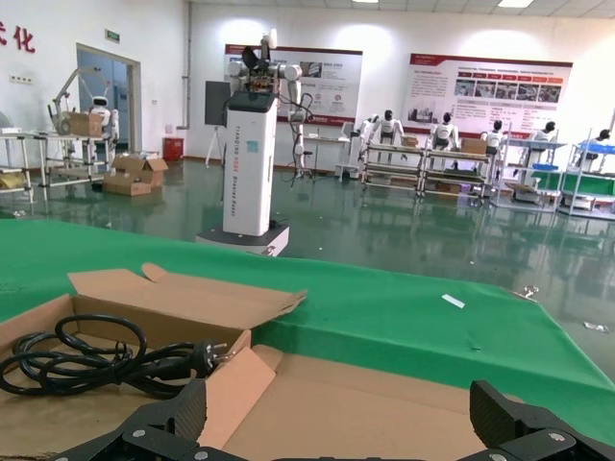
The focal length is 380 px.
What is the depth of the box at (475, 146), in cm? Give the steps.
Physical span ≈ 36.6 cm
Edges: (461, 145), (487, 147)
Span in the image = √((487 - 461)² + (147 - 145)²) = 26 px
Distance = focal length · physical span / span in the image = 380 · 36.6 / 26 = 534.9 cm
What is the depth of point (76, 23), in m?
4.96
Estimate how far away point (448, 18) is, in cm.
588.4
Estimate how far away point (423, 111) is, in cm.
623.4
